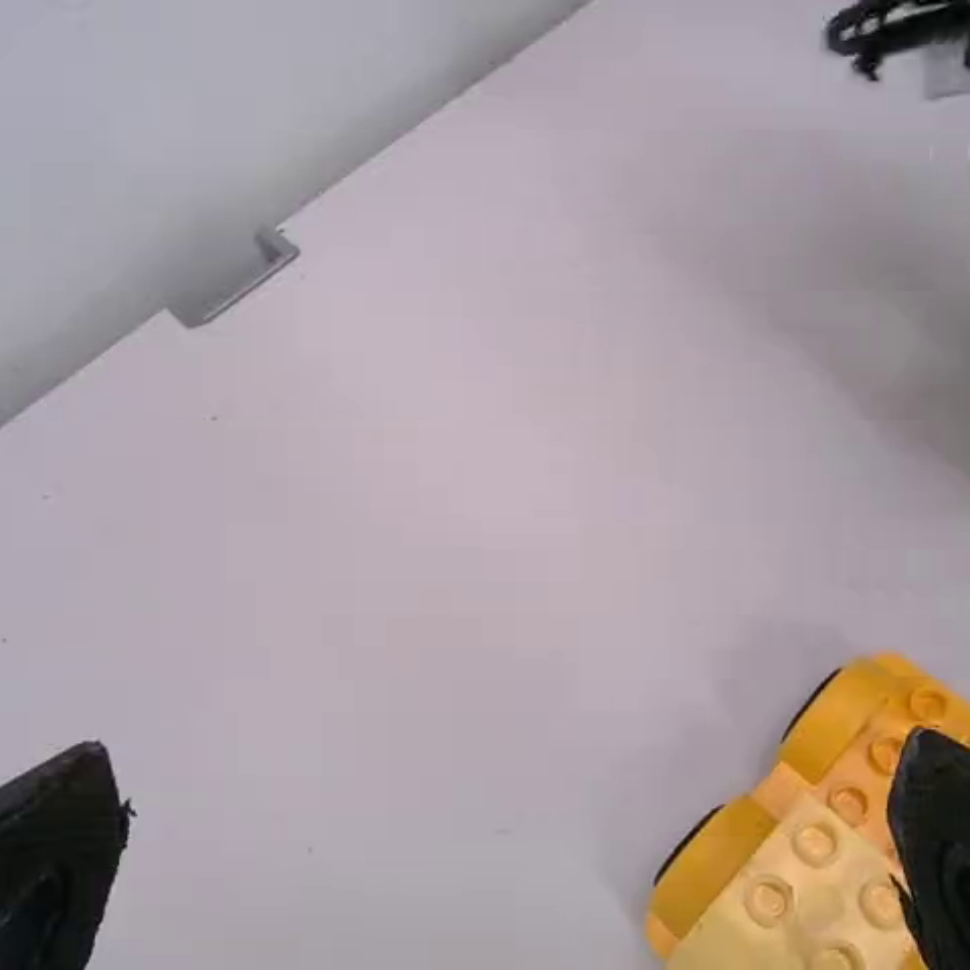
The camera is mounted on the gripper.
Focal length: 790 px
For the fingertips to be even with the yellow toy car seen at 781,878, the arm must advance 4.1 centimetres.
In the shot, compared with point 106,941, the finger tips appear higher.
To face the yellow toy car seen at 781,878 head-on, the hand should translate 5.8 centimetres to the right and 7.2 centimetres down.
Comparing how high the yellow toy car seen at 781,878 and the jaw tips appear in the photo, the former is lower.
